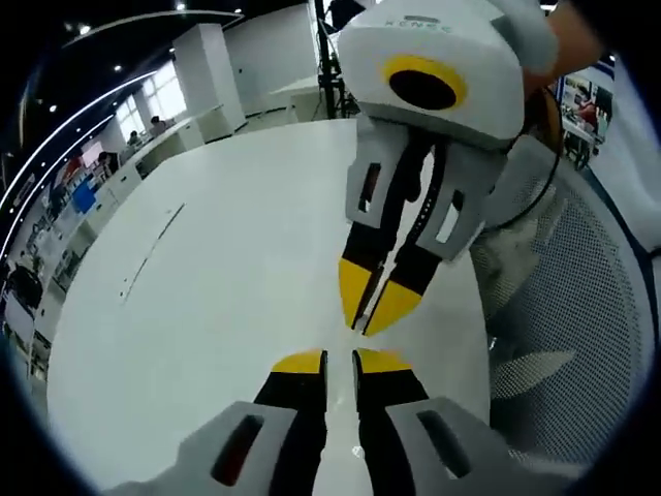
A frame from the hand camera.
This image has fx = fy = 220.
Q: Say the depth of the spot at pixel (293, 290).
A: 25.2 centimeters.
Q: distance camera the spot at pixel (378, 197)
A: 11.7 centimeters.
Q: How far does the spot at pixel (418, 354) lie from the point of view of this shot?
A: 18.4 centimeters.
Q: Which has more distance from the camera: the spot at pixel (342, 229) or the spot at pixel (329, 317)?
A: The spot at pixel (342, 229).
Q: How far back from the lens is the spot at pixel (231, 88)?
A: 305.5 centimeters.
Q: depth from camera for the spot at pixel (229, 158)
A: 56.5 centimeters.
